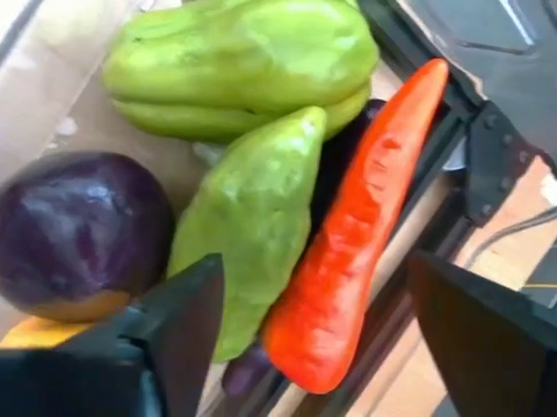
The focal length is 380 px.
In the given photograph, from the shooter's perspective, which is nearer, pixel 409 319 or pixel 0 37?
pixel 0 37

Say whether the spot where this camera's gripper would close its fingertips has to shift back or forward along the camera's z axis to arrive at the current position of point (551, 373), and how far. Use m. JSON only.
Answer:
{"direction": "back", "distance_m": 0.051}

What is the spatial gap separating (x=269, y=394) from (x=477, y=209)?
17.0 cm

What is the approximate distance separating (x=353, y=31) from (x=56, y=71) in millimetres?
122

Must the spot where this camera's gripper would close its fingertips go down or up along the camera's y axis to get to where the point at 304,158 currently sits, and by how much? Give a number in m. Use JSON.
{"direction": "up", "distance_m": 0.035}

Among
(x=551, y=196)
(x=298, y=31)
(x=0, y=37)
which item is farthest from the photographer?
(x=551, y=196)

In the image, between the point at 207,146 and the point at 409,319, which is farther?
the point at 409,319

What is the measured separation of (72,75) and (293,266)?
0.124m

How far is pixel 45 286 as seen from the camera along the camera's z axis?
0.419 feet

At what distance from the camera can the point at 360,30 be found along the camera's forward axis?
0.440 feet

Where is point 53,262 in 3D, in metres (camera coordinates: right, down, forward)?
(-0.075, 0.018, 0.126)

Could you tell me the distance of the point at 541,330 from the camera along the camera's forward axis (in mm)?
63

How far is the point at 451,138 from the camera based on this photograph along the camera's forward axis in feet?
0.709

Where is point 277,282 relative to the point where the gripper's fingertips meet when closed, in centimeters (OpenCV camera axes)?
(-1.0, 0.9, 3.1)

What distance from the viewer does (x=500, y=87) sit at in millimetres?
228

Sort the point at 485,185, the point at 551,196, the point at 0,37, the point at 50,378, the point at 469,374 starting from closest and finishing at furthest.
the point at 50,378 → the point at 469,374 → the point at 0,37 → the point at 485,185 → the point at 551,196

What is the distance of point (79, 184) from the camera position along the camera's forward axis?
130 millimetres

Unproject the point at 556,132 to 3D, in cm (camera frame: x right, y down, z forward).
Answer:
(19.3, -5.3, 26.3)

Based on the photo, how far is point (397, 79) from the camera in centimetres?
21.1

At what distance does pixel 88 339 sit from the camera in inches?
2.40

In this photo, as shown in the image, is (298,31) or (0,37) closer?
(298,31)

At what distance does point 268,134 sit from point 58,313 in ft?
0.324

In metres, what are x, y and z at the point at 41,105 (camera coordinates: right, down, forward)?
(-0.100, -0.043, 0.158)

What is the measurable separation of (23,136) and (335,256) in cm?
14.1

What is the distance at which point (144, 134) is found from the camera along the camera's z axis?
0.578 ft

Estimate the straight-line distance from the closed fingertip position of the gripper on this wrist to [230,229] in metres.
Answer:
0.033

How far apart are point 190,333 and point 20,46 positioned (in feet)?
0.474
